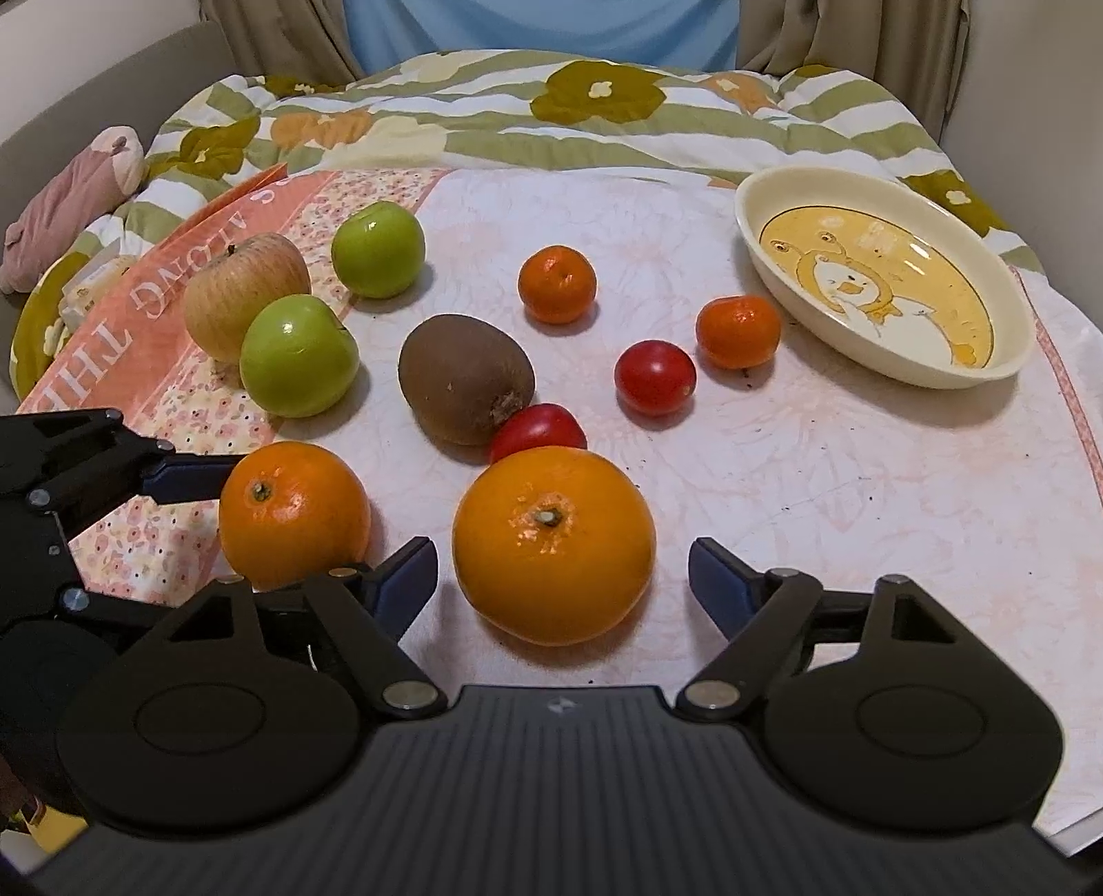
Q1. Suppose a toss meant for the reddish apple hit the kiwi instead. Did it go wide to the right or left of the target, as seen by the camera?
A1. Right

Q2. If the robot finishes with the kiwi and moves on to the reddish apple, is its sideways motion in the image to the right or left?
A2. Left

